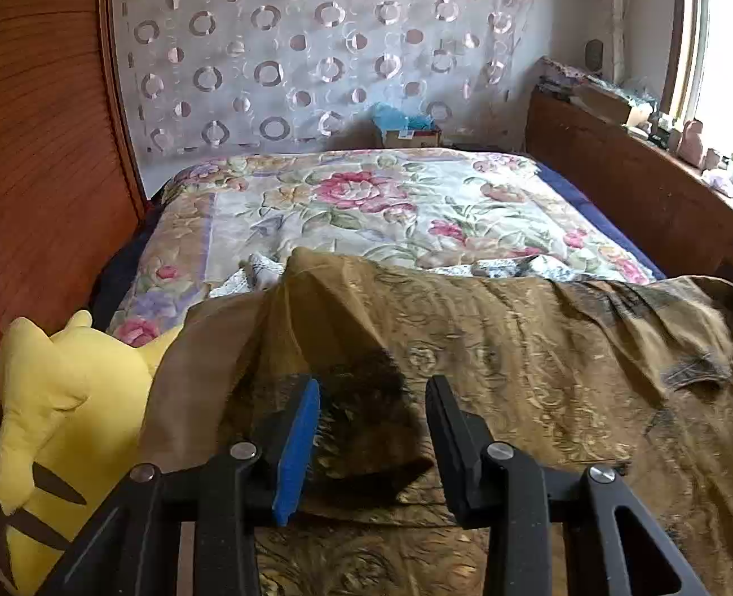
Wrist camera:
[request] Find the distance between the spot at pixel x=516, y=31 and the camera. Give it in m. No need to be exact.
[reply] 1.40 meters
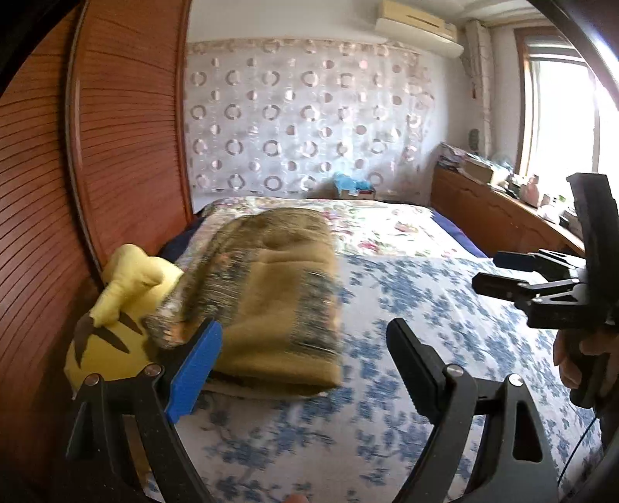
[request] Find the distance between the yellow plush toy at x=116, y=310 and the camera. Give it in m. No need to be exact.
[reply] 0.31 meters
